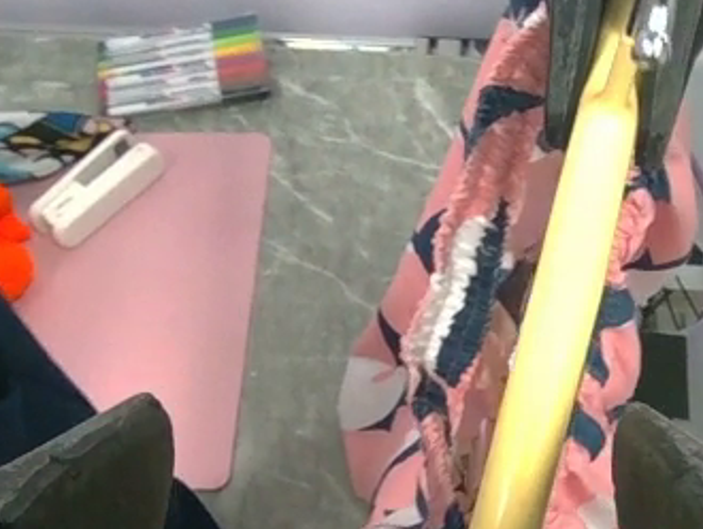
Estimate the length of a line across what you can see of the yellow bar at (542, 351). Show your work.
Real span ≈ 1.1 cm
Opposite edges: (518, 345), (584, 362)
Span in the image = sqrt((584 - 518)^2 + (362 - 345)^2) = 68 px
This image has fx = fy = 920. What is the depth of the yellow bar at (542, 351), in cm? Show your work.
Distance = focal length * real span / span in the image = 920 * 1.1 / 68 = 14.9 cm
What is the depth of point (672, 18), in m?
0.160
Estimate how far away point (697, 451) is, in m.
0.119
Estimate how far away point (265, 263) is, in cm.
69.0
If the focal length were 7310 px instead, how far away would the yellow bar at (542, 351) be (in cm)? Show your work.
Distance = focal length * real span / span in the image = 7310 * 1.1 / 68 = 118.3 cm
